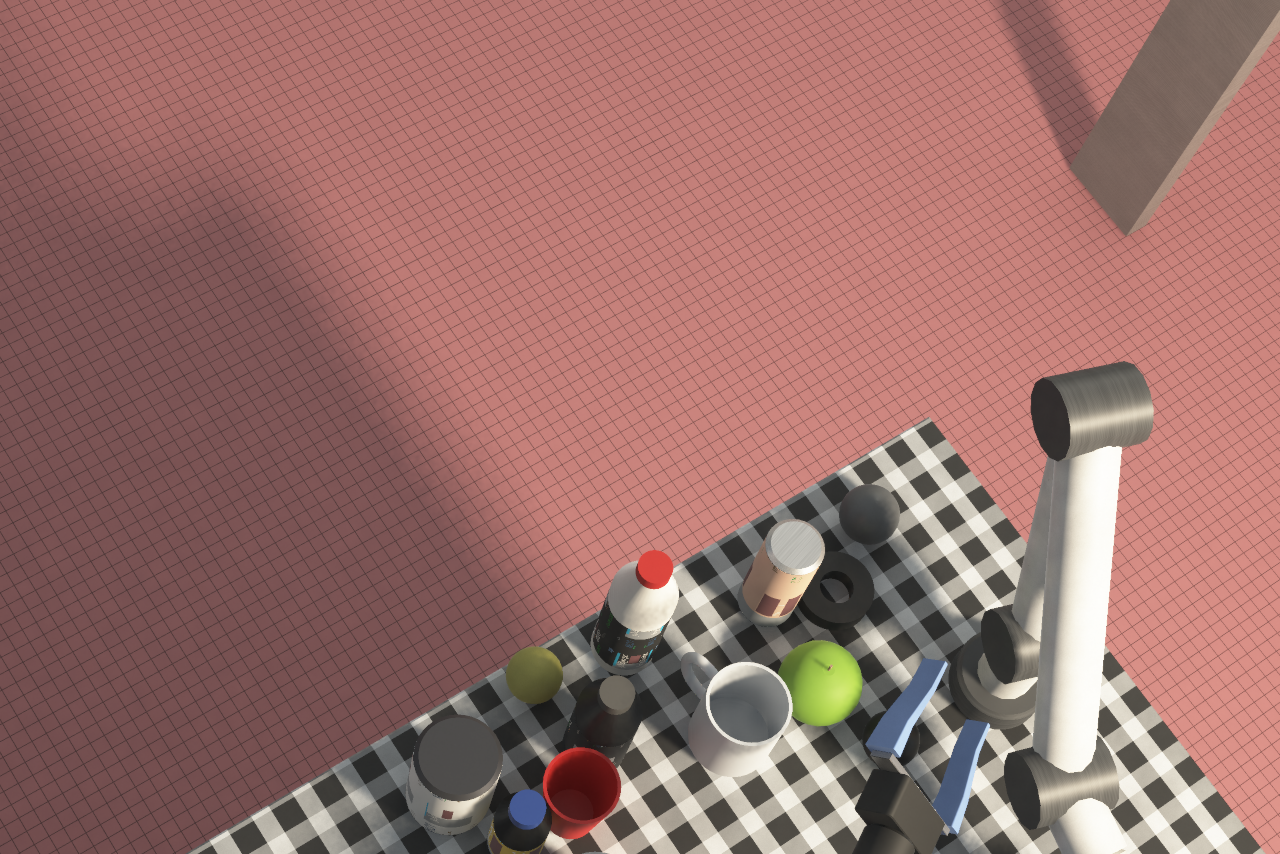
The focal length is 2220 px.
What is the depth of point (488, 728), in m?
1.840
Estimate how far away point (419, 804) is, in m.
1.860
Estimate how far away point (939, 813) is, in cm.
176.0
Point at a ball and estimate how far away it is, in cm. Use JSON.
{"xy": [534, 675], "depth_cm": 193.0}
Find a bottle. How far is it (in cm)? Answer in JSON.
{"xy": [605, 718], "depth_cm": 184.8}
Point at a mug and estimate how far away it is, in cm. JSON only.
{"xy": [735, 715], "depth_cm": 199.0}
